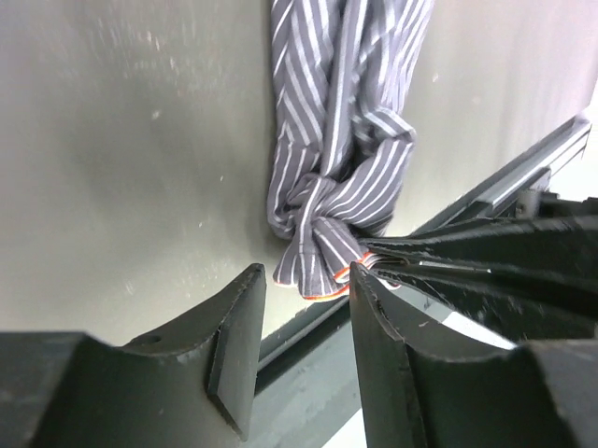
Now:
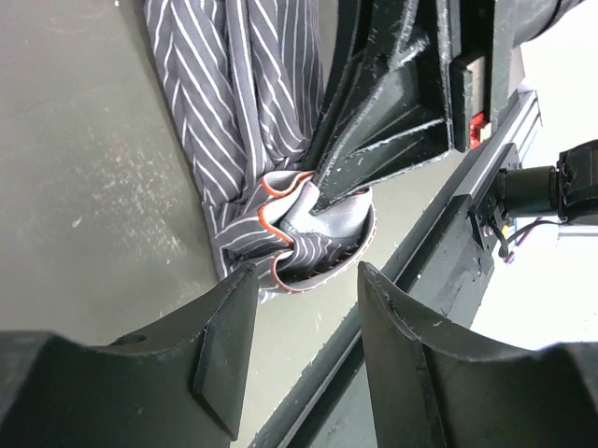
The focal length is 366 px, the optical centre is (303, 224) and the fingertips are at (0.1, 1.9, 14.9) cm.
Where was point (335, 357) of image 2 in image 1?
[323, 310]
